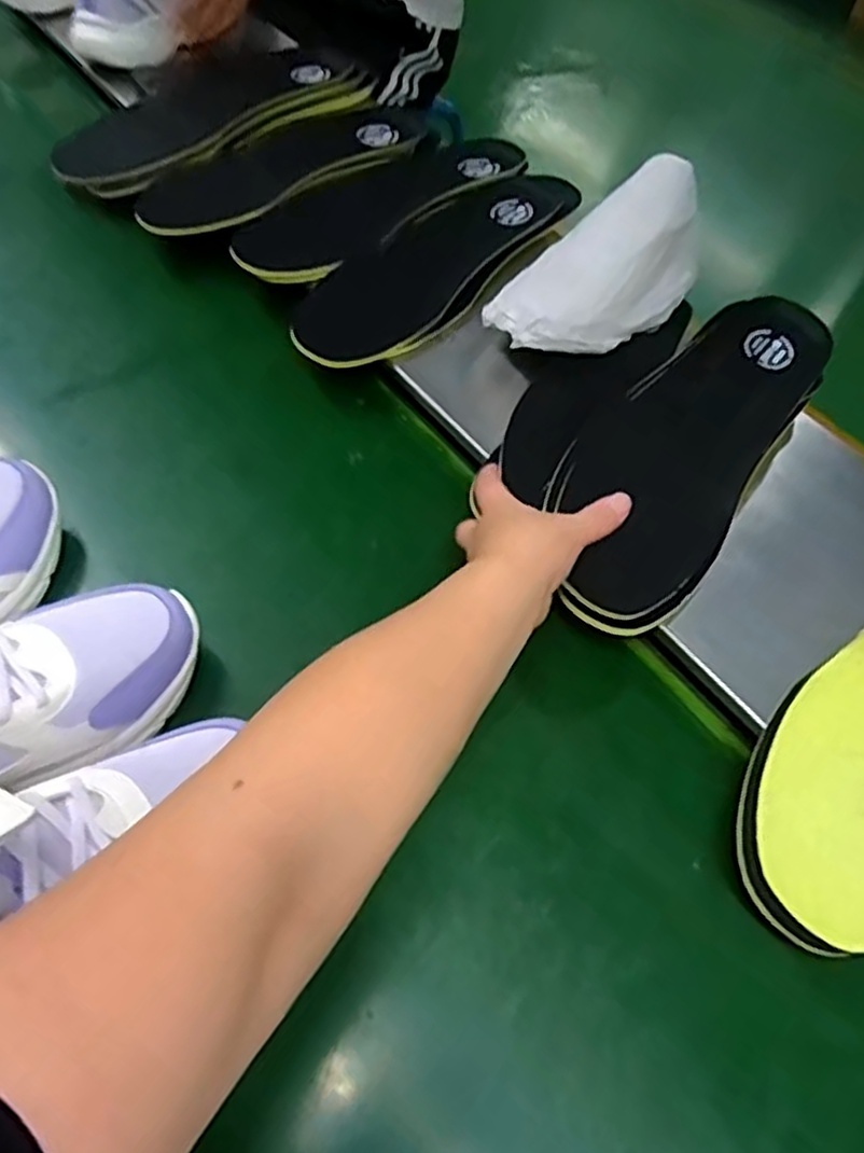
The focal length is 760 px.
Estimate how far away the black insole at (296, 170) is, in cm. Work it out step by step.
Opposite edges: (141, 225), (417, 115)
True span ≈ 28.3 cm
Apparent span = sqrt((417 - 141)^2 + (225 - 115)^2) = 297 px
Depth = focal length * true span / apparent span = 760 * 28.3 / 297 = 72.4 cm
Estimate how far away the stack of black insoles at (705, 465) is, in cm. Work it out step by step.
Opposite edges: (777, 297), (582, 621)
True span ≈ 25.4 cm
Apparent span = sqrt((777 - 582)^2 + (621 - 297)^2) = 378 px
Depth = focal length * true span / apparent span = 760 * 25.4 / 378 = 51.1 cm
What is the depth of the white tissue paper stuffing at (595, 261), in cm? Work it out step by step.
Opposite edges: (509, 346), (696, 182)
True span ≈ 19.0 cm
Apparent span = sqrt((696 - 509)^2 + (346 - 182)^2) = 249 px
Depth = focal length * true span / apparent span = 760 * 19.0 / 249 = 58.0 cm
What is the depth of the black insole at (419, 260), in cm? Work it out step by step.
Opposite edges: (300, 354), (579, 192)
True span ≈ 28.1 cm
Apparent span = sqrt((579 - 300)^2 + (354 - 192)^2) = 323 px
Depth = focal length * true span / apparent span = 760 * 28.1 / 323 = 66.1 cm
